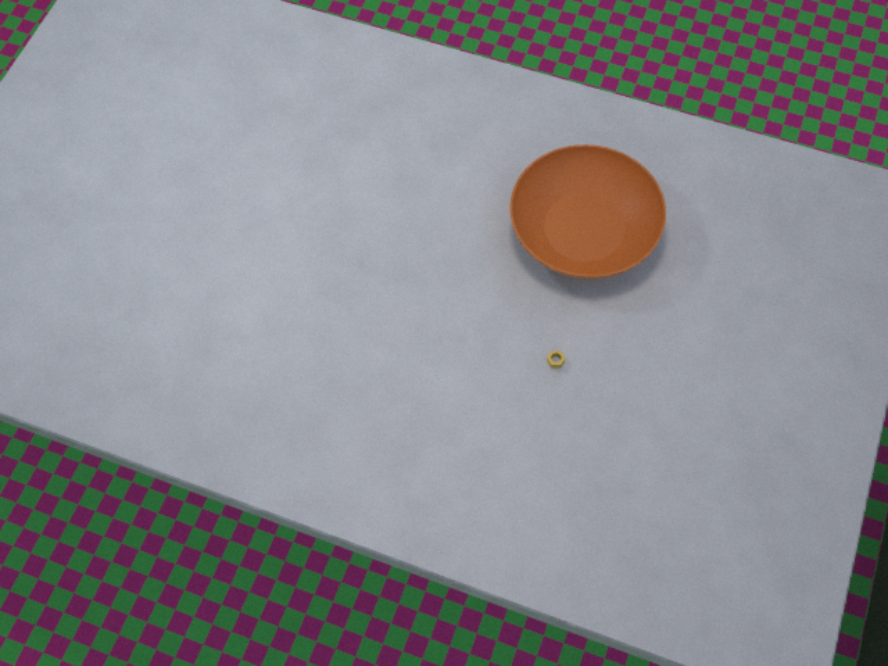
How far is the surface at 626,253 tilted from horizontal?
34°
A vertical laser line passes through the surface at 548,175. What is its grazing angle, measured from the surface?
47°
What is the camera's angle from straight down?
26°
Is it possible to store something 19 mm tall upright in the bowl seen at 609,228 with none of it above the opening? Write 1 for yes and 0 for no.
1
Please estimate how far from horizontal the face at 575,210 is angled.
0°
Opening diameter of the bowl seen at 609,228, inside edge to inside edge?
159 mm
